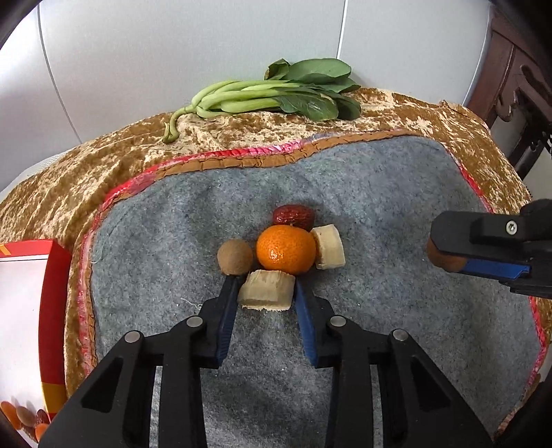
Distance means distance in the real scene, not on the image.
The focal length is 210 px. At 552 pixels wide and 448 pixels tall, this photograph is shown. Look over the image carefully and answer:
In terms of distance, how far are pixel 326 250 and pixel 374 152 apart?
11.7 centimetres

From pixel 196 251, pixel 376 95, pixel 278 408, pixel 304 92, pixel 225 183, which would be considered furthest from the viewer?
pixel 376 95

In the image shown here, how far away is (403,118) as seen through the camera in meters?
0.230

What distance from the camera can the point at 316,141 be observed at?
0.595 ft

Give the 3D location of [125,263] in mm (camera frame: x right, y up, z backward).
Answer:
(-95, -26, -120)

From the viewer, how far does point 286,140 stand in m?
0.201

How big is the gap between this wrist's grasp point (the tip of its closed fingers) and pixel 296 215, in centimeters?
4.6

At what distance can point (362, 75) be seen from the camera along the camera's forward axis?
24.0 cm

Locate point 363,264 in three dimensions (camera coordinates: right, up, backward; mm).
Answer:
(67, -27, -132)

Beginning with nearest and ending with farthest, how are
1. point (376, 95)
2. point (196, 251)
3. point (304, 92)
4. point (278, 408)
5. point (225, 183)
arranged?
1. point (278, 408)
2. point (196, 251)
3. point (225, 183)
4. point (304, 92)
5. point (376, 95)

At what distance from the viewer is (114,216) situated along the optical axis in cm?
13.3

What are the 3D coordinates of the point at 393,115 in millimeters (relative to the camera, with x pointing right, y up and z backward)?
(180, 155, -230)

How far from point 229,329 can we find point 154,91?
0.278 m

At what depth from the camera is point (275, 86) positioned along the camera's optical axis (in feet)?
0.662

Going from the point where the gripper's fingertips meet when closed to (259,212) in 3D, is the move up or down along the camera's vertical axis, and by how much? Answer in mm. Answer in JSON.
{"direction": "up", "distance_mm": 44}

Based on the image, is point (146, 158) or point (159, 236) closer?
point (159, 236)

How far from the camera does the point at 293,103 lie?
204mm

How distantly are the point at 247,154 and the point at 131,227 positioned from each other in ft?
0.358

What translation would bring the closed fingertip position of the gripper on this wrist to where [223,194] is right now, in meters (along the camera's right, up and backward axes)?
(-0.030, 0.057, -0.018)

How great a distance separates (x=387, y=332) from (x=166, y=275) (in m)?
0.147

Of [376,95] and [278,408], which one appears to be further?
[376,95]

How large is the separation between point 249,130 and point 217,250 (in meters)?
0.143

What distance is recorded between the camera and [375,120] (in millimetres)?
223

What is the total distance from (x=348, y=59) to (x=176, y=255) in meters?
0.322

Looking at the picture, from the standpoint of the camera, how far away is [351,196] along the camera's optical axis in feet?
0.488

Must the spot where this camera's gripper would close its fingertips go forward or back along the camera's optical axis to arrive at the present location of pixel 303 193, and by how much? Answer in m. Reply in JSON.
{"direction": "forward", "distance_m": 0.023}

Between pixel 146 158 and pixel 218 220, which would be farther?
pixel 146 158
